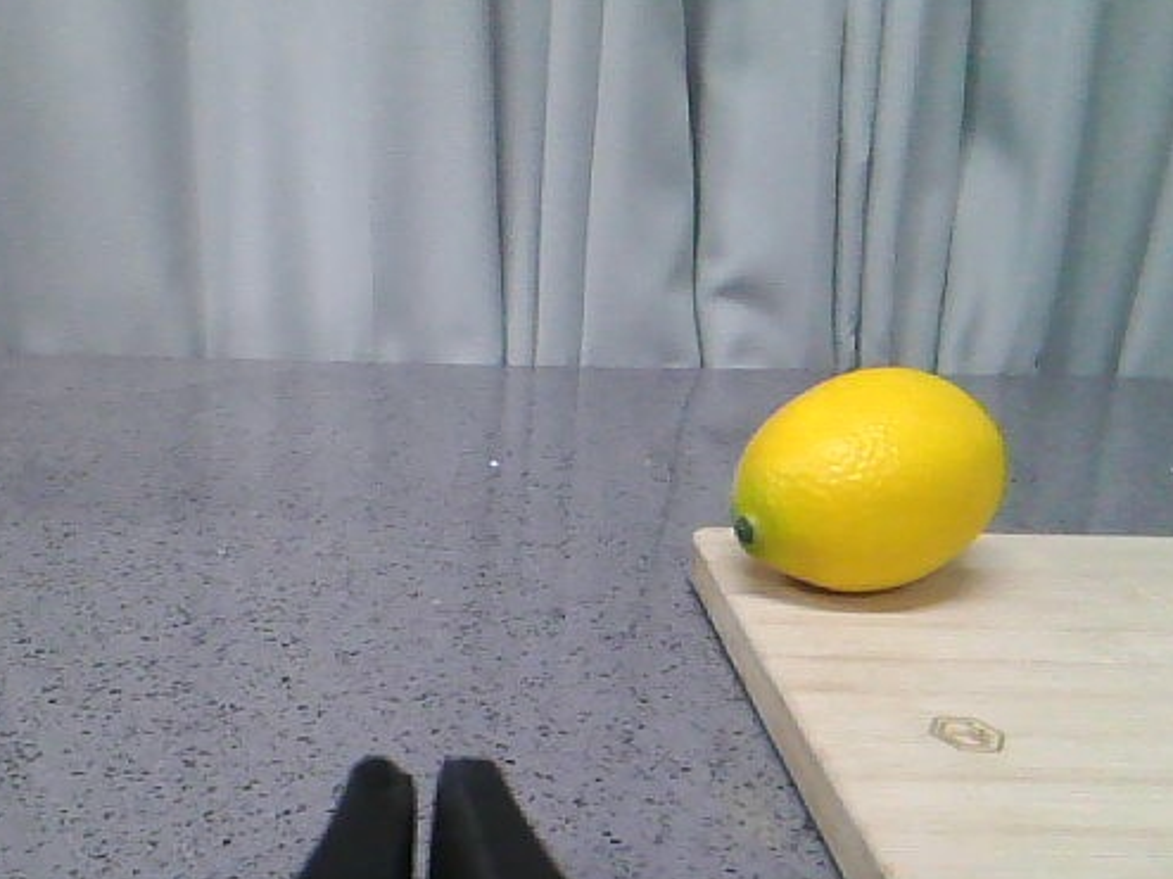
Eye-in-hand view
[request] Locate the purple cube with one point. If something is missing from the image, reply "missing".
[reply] missing
[request] Depth estimate for the lemon, please. No need to be exact. Write numbers in words. If something is missing from the image, reply "missing".
[reply] Three hundred thirty-seven millimetres
